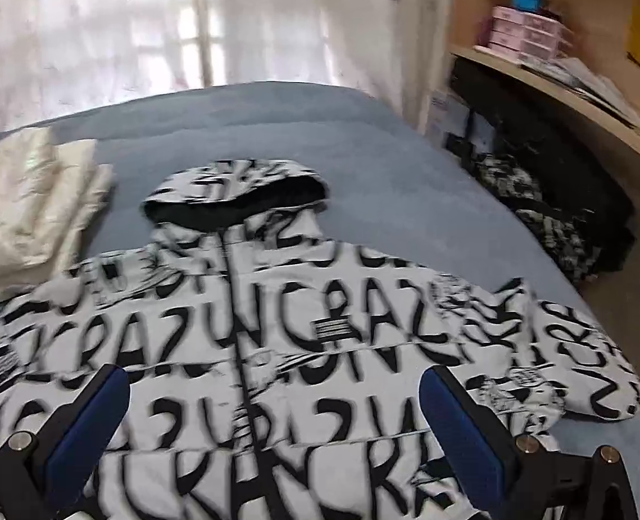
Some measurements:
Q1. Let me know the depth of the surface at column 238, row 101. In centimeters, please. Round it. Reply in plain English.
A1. The surface at column 238, row 101 sits 97 centimeters from the camera.

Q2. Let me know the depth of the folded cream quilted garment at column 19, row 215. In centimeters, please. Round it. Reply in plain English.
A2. The folded cream quilted garment at column 19, row 215 sits 34 centimeters from the camera.

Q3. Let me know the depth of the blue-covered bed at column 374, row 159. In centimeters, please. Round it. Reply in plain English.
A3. The blue-covered bed at column 374, row 159 sits 74 centimeters from the camera.

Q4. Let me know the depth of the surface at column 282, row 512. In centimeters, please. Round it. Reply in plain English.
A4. The surface at column 282, row 512 sits 23 centimeters from the camera.

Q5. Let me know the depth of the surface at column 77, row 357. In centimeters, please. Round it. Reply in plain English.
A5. The surface at column 77, row 357 sits 32 centimeters from the camera.

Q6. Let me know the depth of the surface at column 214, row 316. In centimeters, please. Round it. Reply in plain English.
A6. The surface at column 214, row 316 sits 40 centimeters from the camera.

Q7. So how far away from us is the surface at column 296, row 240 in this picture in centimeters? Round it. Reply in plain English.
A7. Relative to the camera, the surface at column 296, row 240 sits at a depth of 50 centimeters.

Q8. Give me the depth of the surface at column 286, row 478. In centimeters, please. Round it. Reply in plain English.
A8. The distance between the camera and the surface at column 286, row 478 comes out to 26 centimeters.

